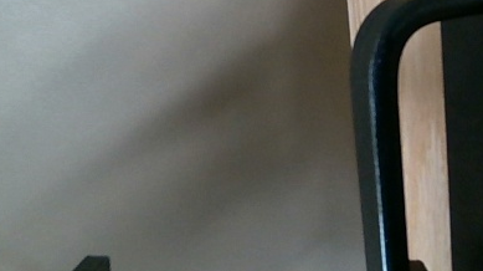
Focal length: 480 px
Query: How far apart sideways are the gripper tips and the black bar handle at (383, 156), and in what direction? A rough figure will do.
Result: 0.03 m right.
